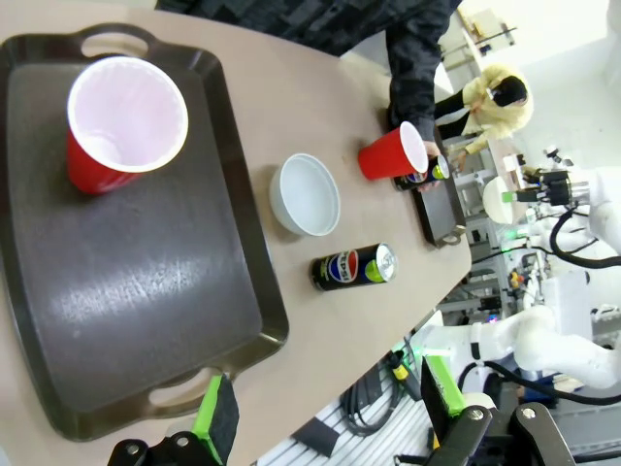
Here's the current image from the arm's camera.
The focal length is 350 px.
(1) How far off is point [247, 441] from whoever took this picture in mm?
Solution: 382 mm
(2) Need to know the nearer one: point [305, 122] or point [557, 135].
Solution: Point [305, 122]
(3) Please tell me whether point [58, 249] or point [302, 161] is farther from the camera.
Solution: Point [302, 161]
(4) Please determine whether point [42, 134] is closer to the camera than point [242, 399]. Answer yes or no.
Solution: Yes
(5) Between point [242, 399] and point [305, 122], how far is it in mm?
Solution: 432 mm
